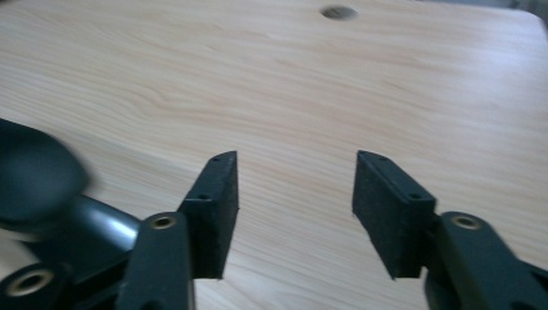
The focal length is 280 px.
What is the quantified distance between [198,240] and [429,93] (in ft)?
0.858

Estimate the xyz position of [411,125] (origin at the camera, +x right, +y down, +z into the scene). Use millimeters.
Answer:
(115, -25, 232)

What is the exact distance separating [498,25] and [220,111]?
1.192 feet

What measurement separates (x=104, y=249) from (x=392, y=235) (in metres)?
0.147

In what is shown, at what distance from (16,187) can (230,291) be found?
121mm

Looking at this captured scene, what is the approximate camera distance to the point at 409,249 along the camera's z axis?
74 millimetres

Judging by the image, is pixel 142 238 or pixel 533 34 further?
pixel 533 34

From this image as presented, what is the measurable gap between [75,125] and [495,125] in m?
0.360

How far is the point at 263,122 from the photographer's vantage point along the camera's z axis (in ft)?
0.797

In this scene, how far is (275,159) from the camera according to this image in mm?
213

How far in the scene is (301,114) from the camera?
247 millimetres

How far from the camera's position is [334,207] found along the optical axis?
183 millimetres

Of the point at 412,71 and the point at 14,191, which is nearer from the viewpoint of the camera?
the point at 14,191

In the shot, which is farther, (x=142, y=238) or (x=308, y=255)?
(x=308, y=255)

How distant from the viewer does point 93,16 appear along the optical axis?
1.376 feet

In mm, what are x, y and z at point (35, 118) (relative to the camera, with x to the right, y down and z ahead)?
(-222, -35, 260)

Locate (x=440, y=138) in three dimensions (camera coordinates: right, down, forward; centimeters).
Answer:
(13.2, -1.3, 22.0)

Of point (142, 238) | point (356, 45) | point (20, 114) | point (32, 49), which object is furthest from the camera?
point (32, 49)

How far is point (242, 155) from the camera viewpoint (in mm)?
218

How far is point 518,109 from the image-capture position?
24.0cm

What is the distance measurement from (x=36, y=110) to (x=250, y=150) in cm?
21.9

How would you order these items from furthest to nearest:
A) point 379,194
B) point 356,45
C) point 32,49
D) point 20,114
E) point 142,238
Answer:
point 32,49
point 356,45
point 20,114
point 379,194
point 142,238

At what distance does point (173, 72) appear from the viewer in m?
0.303
